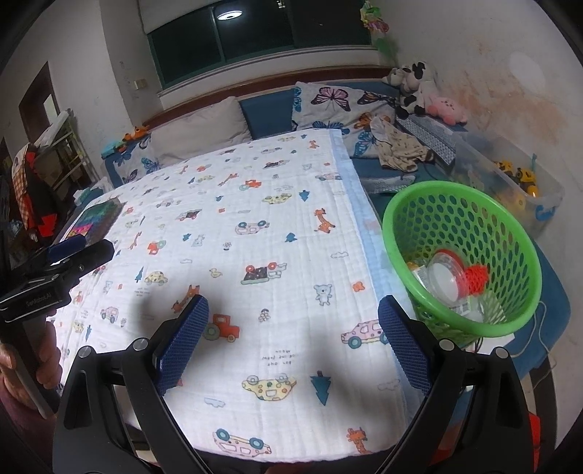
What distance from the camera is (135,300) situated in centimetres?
26.7

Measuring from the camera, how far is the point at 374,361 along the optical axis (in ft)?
0.57

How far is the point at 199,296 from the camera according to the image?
0.10 meters

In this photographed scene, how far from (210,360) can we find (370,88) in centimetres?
145.9

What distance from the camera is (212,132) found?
1.11 m

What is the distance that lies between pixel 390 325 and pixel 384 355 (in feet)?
0.36

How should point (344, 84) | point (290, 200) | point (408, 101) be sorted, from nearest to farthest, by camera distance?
1. point (290, 200)
2. point (408, 101)
3. point (344, 84)

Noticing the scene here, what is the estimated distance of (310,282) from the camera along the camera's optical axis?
0.25m

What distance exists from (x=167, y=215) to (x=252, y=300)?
30.2 centimetres

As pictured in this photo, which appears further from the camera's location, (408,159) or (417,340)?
(408,159)

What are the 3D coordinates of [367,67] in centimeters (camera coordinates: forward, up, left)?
(127.6, 126.1, -55.8)

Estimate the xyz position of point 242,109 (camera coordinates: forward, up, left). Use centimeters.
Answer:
(116.5, 75.0, 30.5)

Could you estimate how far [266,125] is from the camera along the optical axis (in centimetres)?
121.8

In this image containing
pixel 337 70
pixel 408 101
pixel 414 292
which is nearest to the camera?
pixel 414 292

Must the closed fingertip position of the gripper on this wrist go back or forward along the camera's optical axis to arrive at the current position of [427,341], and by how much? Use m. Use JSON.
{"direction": "back", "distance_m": 0.060}

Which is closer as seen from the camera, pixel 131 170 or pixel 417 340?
pixel 417 340

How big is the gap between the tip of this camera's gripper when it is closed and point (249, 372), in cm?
11.8

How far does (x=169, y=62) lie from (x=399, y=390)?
259.4 cm

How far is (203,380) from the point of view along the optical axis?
0.593 feet

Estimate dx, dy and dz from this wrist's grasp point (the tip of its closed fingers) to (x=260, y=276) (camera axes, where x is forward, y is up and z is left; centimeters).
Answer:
(13.9, -1.4, 4.1)

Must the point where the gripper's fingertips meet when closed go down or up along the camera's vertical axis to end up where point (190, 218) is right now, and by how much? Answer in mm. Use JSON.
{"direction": "up", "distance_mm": 68}

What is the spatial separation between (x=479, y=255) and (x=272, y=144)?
56.3cm

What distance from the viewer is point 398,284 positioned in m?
0.22

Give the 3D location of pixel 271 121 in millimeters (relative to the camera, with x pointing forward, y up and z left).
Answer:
(1208, 670, 130)

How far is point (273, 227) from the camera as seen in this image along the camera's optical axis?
328 mm

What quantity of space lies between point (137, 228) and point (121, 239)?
0.05 meters

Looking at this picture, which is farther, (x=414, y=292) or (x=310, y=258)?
(x=310, y=258)
